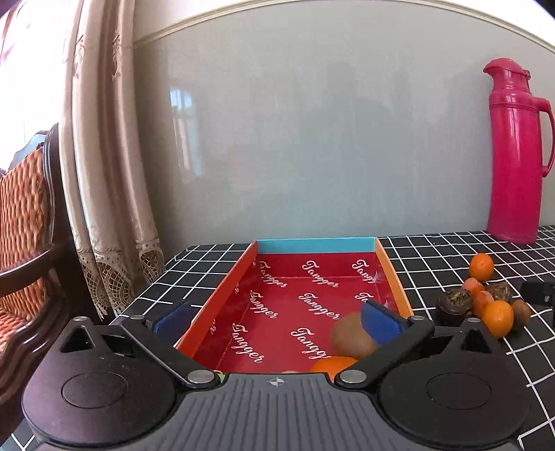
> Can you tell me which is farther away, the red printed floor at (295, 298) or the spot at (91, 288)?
The spot at (91, 288)
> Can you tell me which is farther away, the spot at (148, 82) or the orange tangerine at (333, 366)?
The spot at (148, 82)
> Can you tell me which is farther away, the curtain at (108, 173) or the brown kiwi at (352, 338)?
The curtain
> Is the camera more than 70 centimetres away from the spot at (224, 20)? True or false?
False
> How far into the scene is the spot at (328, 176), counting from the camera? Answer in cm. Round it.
52 centimetres
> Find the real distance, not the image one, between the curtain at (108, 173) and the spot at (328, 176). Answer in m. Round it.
0.49 metres
